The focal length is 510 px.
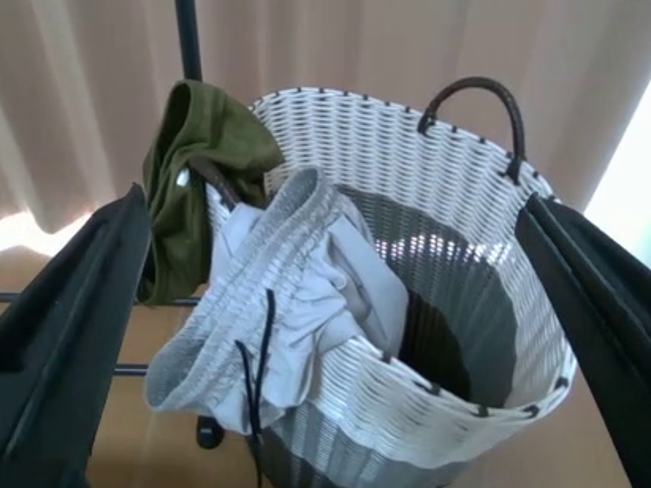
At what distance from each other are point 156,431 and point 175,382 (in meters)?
0.382

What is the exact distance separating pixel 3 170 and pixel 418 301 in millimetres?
838

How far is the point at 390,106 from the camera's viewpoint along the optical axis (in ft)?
2.191

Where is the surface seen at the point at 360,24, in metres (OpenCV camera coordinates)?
(0.059, -0.373, 0.873)

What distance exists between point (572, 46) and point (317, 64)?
1.376ft

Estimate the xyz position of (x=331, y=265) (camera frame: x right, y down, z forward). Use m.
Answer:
(0.005, 0.017, 0.412)

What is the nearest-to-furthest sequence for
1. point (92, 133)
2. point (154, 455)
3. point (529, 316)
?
1. point (529, 316)
2. point (154, 455)
3. point (92, 133)

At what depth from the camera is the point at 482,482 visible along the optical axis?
0.761 metres

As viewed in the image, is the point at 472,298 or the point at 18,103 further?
the point at 18,103

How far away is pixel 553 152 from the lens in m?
0.975

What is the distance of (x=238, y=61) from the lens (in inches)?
35.70

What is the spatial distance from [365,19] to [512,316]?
1.826ft

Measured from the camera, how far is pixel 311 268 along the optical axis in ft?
1.325

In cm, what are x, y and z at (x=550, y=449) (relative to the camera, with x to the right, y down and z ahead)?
(33.4, 30.5, 79.0)

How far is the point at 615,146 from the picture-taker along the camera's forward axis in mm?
923

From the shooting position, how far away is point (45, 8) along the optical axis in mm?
806

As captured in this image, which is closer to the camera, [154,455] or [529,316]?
[529,316]

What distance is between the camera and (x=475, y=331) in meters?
0.672

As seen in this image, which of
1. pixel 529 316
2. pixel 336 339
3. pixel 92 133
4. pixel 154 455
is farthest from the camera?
pixel 92 133

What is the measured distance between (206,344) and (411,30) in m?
0.681

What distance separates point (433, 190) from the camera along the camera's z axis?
67.0cm

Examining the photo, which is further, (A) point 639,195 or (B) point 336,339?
(A) point 639,195

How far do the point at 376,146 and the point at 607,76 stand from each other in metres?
0.450
